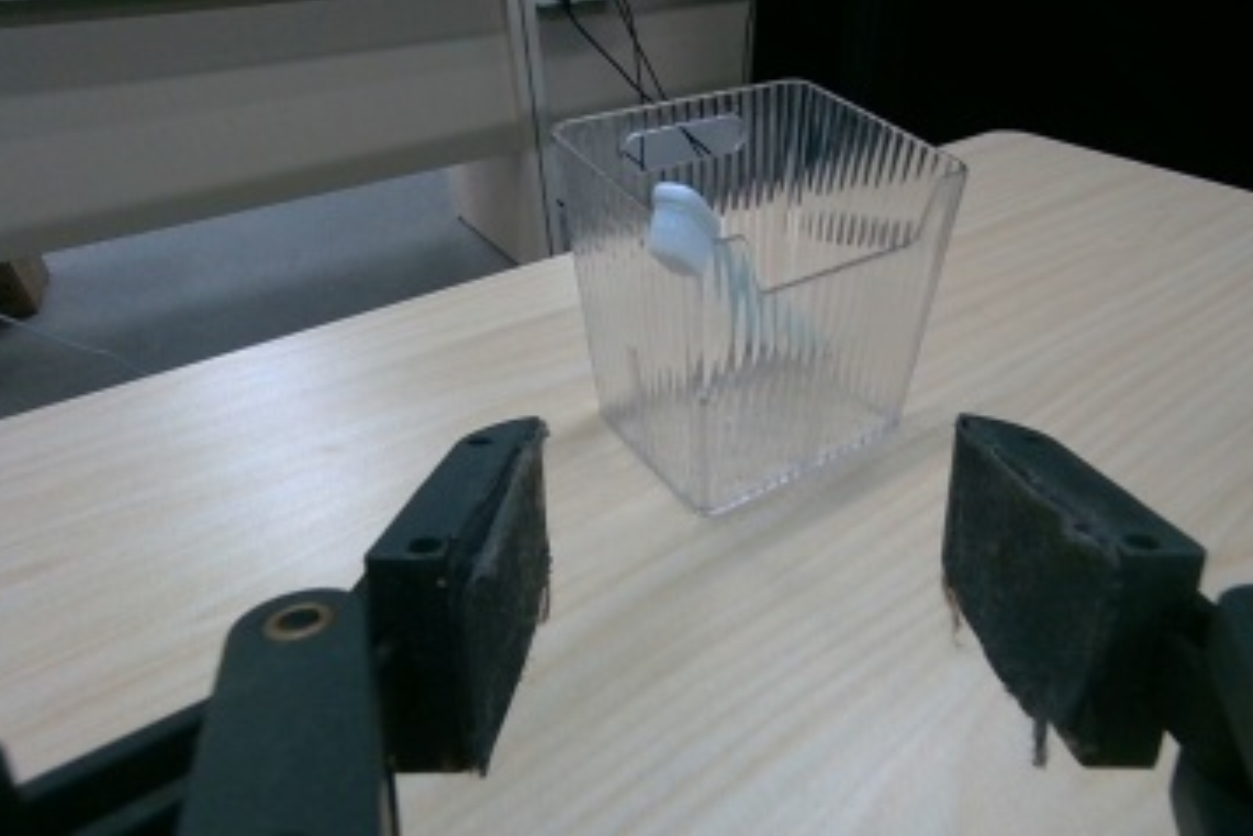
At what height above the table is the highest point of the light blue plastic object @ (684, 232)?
approximately 12.5 cm

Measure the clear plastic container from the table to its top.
approximately 12.0 cm

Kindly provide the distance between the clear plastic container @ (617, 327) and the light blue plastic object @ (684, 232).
approximately 9.0 cm

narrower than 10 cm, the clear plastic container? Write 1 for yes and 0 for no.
0

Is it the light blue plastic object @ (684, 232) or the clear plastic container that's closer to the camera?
the light blue plastic object

